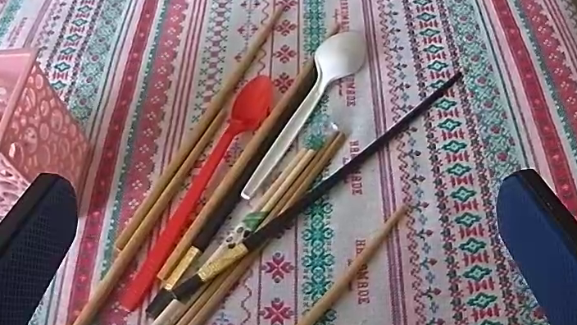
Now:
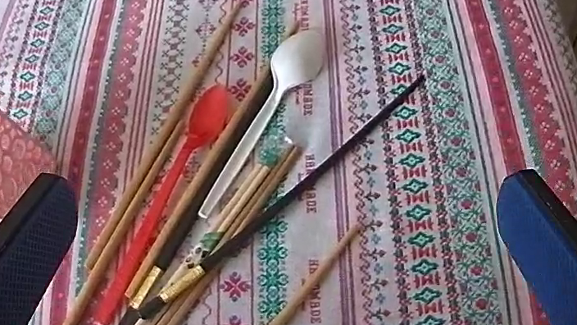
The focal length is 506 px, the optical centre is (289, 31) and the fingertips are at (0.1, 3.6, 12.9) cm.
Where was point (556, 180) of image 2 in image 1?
out of view
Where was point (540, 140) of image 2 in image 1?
[575, 127]
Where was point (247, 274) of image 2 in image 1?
[291, 255]
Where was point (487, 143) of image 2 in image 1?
[525, 131]
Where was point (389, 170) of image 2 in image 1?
[433, 155]
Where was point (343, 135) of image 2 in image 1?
[386, 123]
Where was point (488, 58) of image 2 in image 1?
[521, 58]
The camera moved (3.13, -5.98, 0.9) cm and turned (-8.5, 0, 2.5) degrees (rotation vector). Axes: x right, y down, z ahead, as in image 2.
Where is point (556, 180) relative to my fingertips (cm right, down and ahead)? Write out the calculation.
Match in image 1: out of view, so can't triangulate
Depth: about 27.8 cm
Right of the camera: about 16.8 cm
Down from the camera: about 9.4 cm
From the fingertips = (right, down, depth) - fingertips = (16.8, 9.4, 27.8) - (0.1, 3.6, 12.9) = (16.7, 5.8, 14.9) cm
Between the fingers? no
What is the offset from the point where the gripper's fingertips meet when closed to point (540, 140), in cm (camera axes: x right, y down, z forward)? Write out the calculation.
Match in image 1: (575, 127)
Lens distortion: large, but it has little effect on this depth
Without the rotation = (575, 127) rotated by (8.5, 0, -2.5) degrees = (573, 39)
Parallax in y = 39 - 140 = -101 px
Pixels from centre = 39 - 31 = 8 px
Depth = (focal length * move down - pixels from centre * move ahead) / parallax = (506 * (-5.98) - 8 * 0.9) / (-101) = (-3025.88 - 7.2) / (-101) = -3033.08 / (-101) = 30.0 cm
Right of the camera: about 16.6 cm
Down from the camera: about 7.3 cm
From the fingertips = (right, down, depth) - fingertips = (16.6, 7.3, 30.0) - (0.1, 3.6, 12.9) = (16.5, 3.7, 17.1) cm
Between the fingers? no
